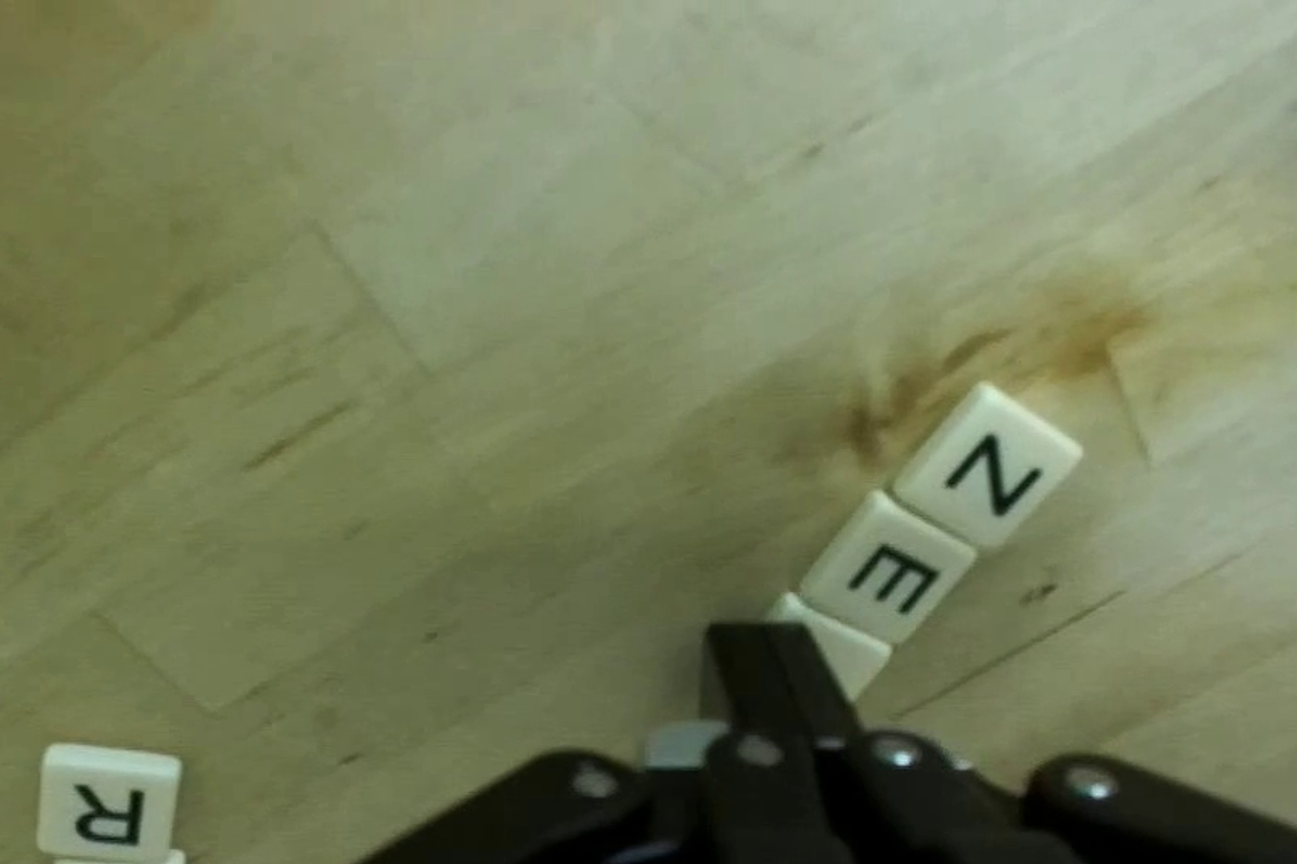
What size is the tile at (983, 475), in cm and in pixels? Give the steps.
Physical size ≈ 1.9 cm
Edges: (942, 526), (1034, 414)
Size in pixels = √((1034 − 942)² + (526 − 414)²) = 145 px
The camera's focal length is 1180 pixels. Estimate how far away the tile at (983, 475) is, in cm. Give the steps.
Depth = focal length × physical size ÷ size in pixels = 1180 × 1.9 ÷ 145 = 15.5 cm
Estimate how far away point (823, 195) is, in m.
0.139
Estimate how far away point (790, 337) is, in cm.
14.9
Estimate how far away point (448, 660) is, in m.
0.169
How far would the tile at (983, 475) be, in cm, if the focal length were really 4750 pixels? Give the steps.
Depth = focal length × physical size ÷ size in pixels = 4750 × 1.9 ÷ 145 = 62.2 cm
